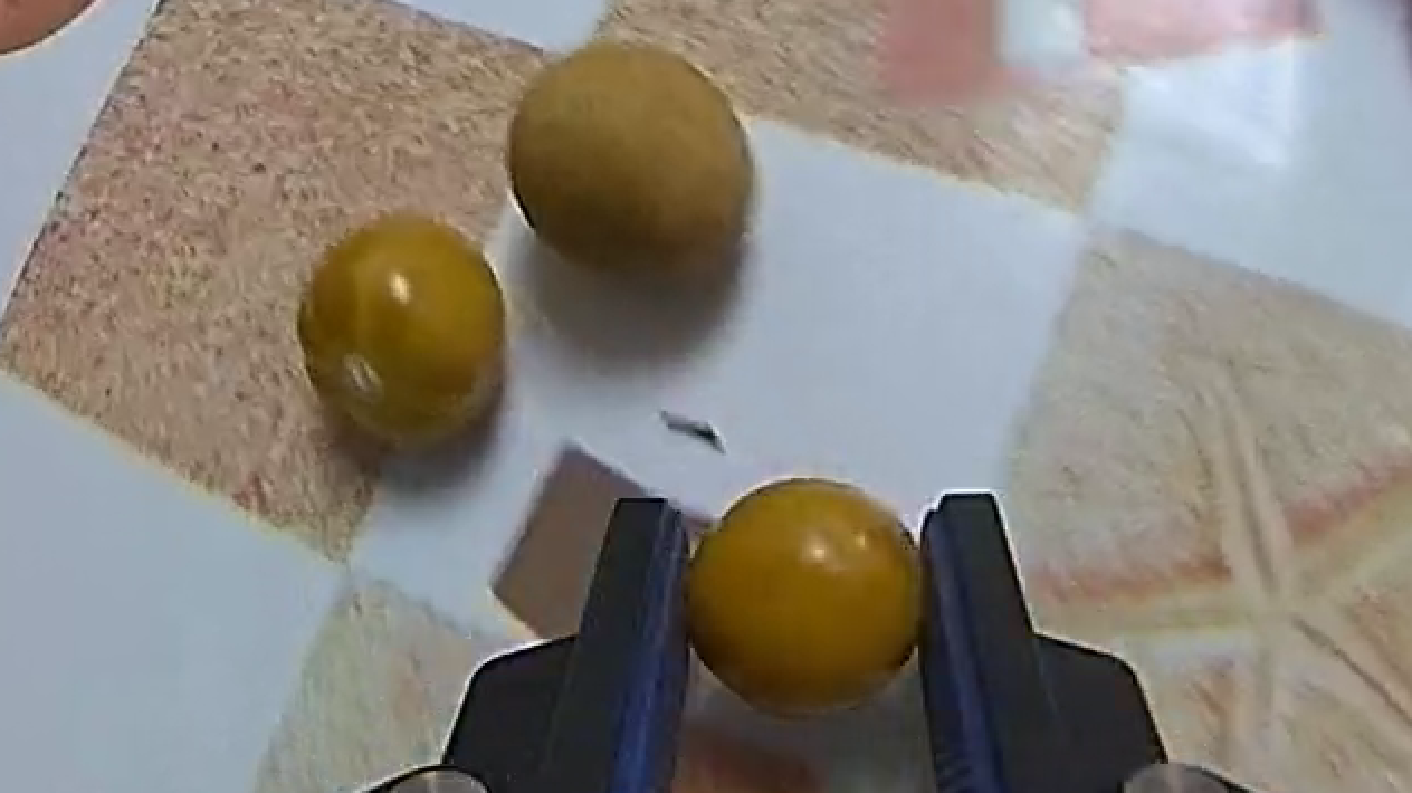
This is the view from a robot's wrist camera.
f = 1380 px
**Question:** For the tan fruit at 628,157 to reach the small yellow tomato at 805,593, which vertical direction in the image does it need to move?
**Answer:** Down.

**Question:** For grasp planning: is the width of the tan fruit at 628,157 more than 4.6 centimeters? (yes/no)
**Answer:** No.

